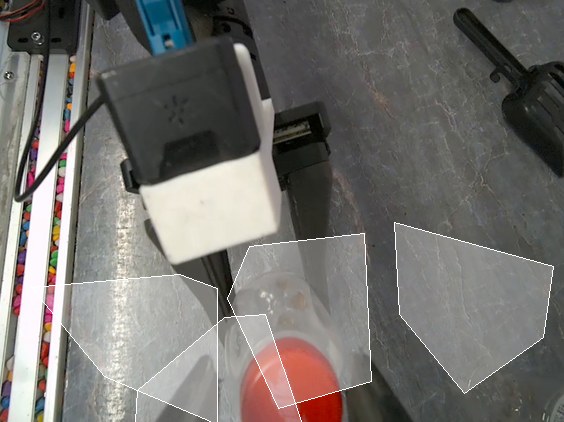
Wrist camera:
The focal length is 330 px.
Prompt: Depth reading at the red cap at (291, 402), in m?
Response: 0.091 metres

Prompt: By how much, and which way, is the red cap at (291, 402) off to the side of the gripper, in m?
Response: 0.002 metres right

